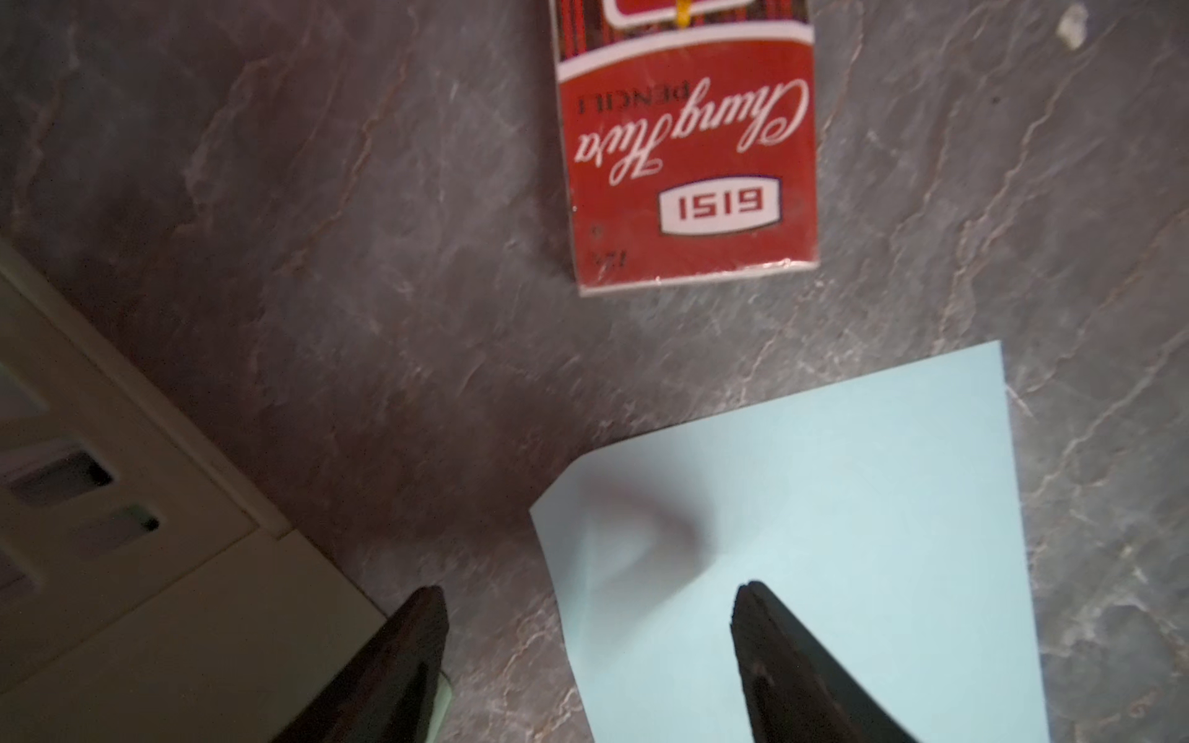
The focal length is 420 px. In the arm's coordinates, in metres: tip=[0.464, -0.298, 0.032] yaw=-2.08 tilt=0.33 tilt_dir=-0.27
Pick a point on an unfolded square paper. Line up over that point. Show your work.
Unfolded square paper: pixel (837, 515)
Going straight down, the gripper lands at: (595, 561)
Offset right in the image: about 0.061 m
Offset up in the image: about 0.014 m
Image right, in the arm's axes = (cos(yaw), sin(yaw)) = (cos(-2.08), sin(-2.08)) = (-0.487, -0.873)
Image up, in the arm's axes = (-sin(yaw), cos(yaw)) = (0.873, -0.487)
Move = offset right * image right + offset up * image up = 0.061 * (-0.487, -0.873) + 0.014 * (0.873, -0.487) = (-0.017, -0.060) m
New position = tip + move = (0.464, -0.298) + (-0.017, -0.060) = (0.447, -0.358) m
Distance to move = sqrt((-0.017)^2 + (-0.060)^2) = 0.062 m
Lined up already (within 0.02 m)? 0.062 >= 0.02, so no
